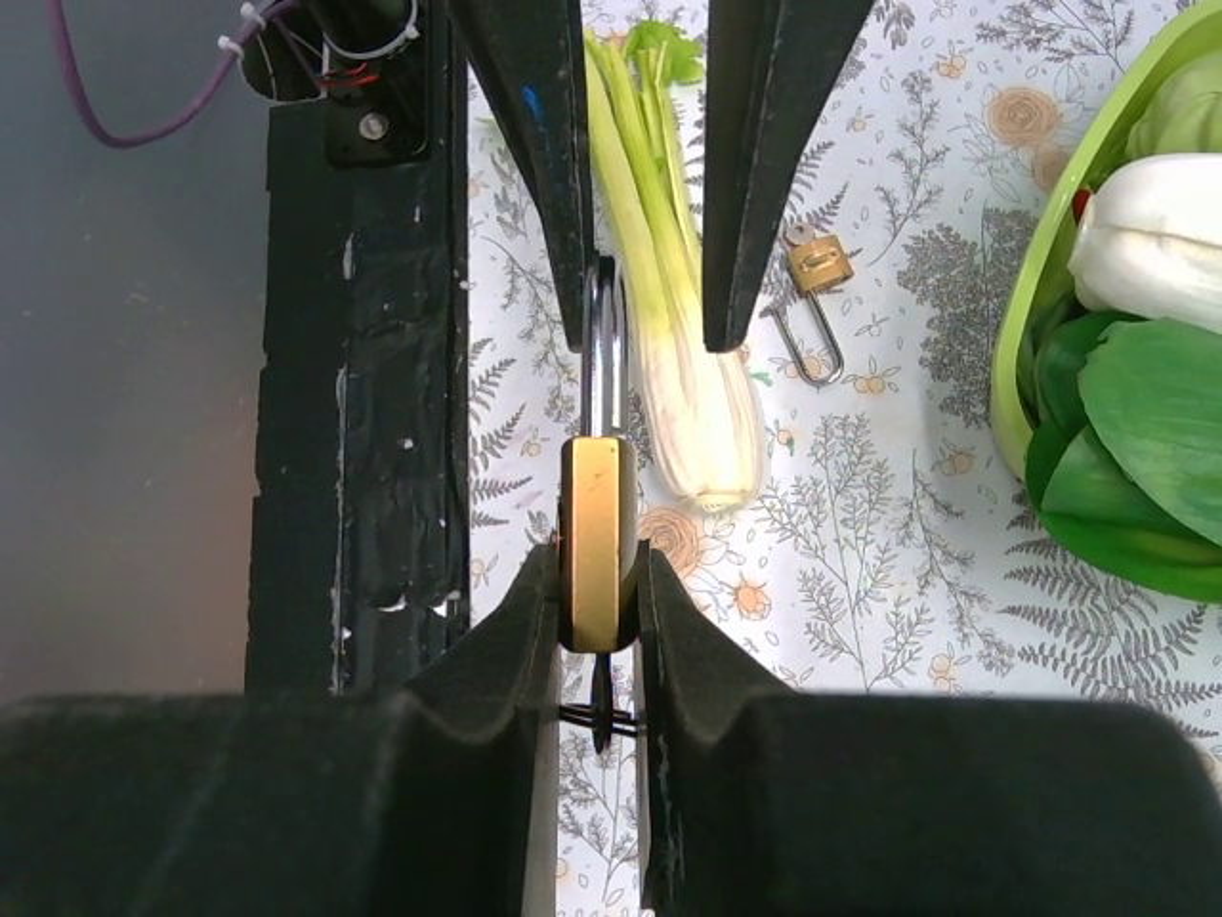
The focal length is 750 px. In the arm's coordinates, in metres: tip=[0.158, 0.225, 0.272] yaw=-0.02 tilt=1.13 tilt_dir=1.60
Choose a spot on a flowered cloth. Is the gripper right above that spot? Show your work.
Flowered cloth: at (888, 564)
Spot straight below the gripper: (604, 563)
Offset right in the image ≈ 0.117 m
Offset up in the image ≈ 0.029 m
Image right, in the arm's axes = (cos(yaw), sin(yaw)) = (cos(-0.02), sin(-0.02)) = (1.000, -0.020)
Image up, in the arm's axes = (-sin(yaw), cos(yaw)) = (0.020, 1.000)
Move = offset right × image right + offset up × image up = 0.117 × (1.000, -0.020) + 0.029 × (0.020, 1.000) = (0.118, 0.027) m
New position = tip + move = (0.158, 0.225) + (0.118, 0.027) = (0.276, 0.252) m
Length of the move = √(0.118² + 0.027²) = 0.121 m
Lined up (within 0.02 m)? 0.121 ≥ 0.02, so no
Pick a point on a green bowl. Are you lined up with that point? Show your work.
Green bowl: at (1190, 37)
Spot straight below the gripper: (604, 563)
Offset right in the image ≈ 0.257 m
Offset up in the image ≈ 0.266 m
Image right, in the arm's axes = (cos(yaw), sin(yaw)) = (cos(-0.02), sin(-0.02)) = (1.000, -0.020)
Image up, in the arm's axes = (-sin(yaw), cos(yaw)) = (0.020, 1.000)
Move = offset right × image right + offset up × image up = 0.257 × (1.000, -0.020) + 0.266 × (0.020, 1.000) = (0.262, 0.261) m
New position = tip + move = (0.158, 0.225) + (0.262, 0.261) = (0.420, 0.486) m
Length of the move = √(0.262² + 0.261²) = 0.370 m
Lined up (within 0.02 m)? 0.370 ≥ 0.02, so no
